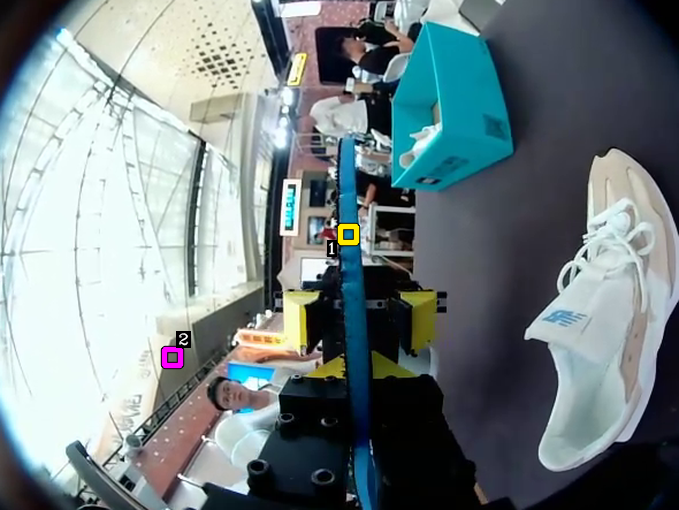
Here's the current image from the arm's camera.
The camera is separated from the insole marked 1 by 9 cm.
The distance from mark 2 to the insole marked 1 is 573 cm.
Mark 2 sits 395 cm from the camera.
